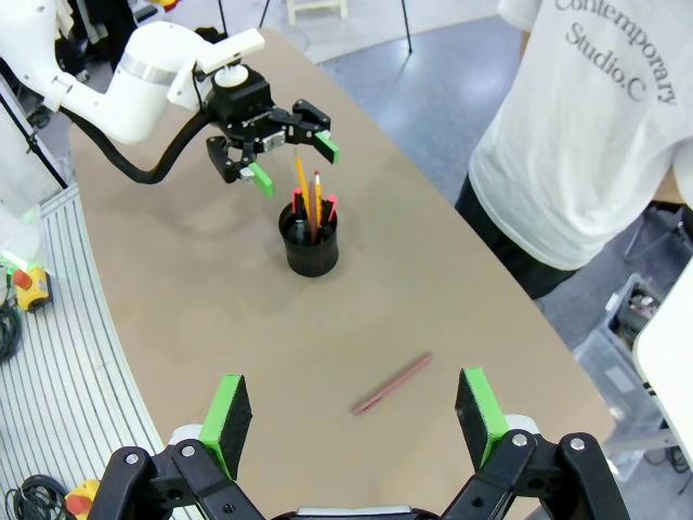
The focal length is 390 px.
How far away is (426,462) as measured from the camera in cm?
49.2

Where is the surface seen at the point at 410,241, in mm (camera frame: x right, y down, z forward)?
(104, -48, 635)

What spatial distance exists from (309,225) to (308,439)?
306 millimetres

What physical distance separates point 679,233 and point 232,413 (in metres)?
2.545

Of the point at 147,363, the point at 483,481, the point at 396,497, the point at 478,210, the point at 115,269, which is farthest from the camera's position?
the point at 478,210

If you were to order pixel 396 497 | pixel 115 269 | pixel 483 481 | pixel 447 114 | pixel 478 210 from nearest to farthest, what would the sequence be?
1. pixel 483 481
2. pixel 396 497
3. pixel 115 269
4. pixel 478 210
5. pixel 447 114

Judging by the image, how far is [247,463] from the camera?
0.490 m

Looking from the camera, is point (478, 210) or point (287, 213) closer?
point (287, 213)

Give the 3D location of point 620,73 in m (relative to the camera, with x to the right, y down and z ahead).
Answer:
(0.367, -0.264, 0.387)

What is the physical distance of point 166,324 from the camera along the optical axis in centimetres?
57.4

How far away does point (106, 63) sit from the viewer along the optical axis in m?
2.307

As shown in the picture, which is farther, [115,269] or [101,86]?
[101,86]

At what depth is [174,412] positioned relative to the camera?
1.694 feet

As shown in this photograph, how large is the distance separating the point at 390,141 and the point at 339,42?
2.053 metres

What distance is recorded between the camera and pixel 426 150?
1.942 metres

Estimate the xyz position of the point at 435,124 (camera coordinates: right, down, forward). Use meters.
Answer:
(0.488, -0.803, 2.025)

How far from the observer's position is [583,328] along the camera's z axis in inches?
59.92

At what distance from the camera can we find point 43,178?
163.4 cm

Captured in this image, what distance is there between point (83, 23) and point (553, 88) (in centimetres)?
189.4

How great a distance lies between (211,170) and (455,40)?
8.051 feet

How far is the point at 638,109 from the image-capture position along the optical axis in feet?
1.293

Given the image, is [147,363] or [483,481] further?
[147,363]

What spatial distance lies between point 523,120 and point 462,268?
277 millimetres
